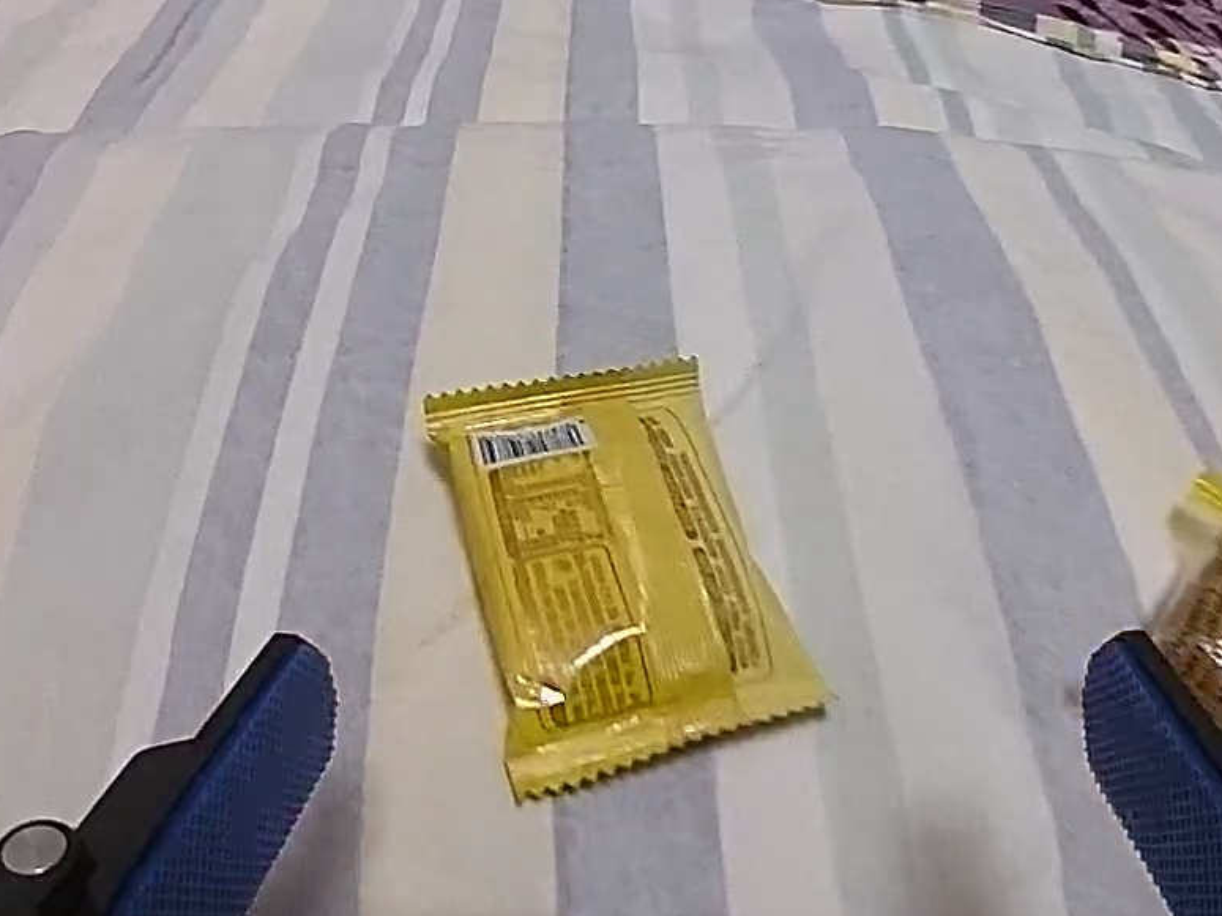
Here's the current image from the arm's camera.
[request] Looking at the picture, what's the actual width of the yellow sachet near (636, 628)?
[reply] 4.7 cm.
